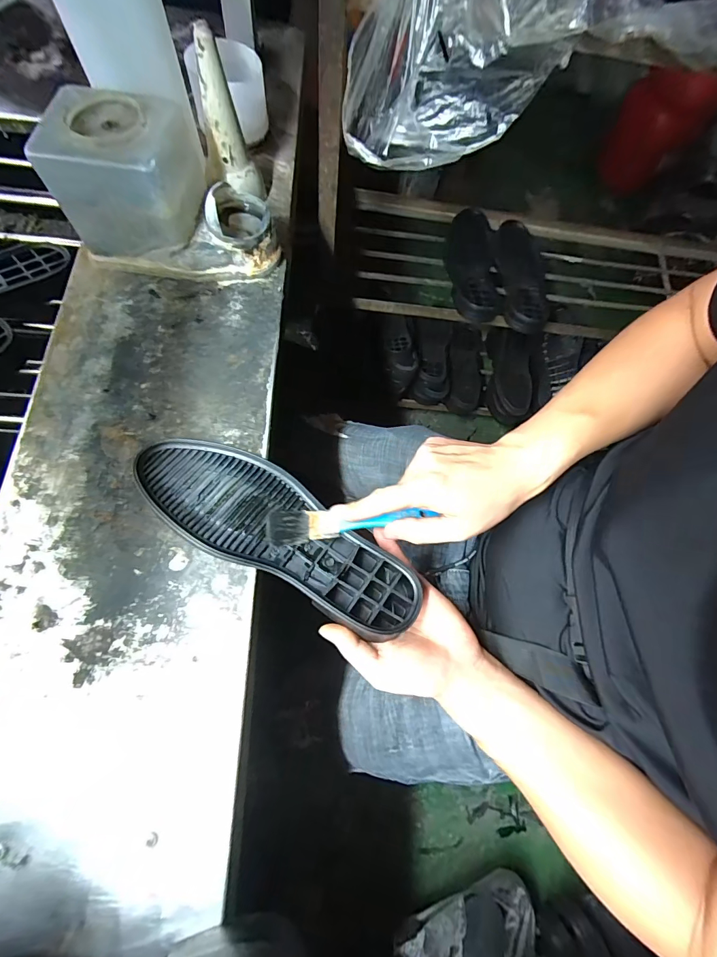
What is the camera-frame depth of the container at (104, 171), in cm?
39.1
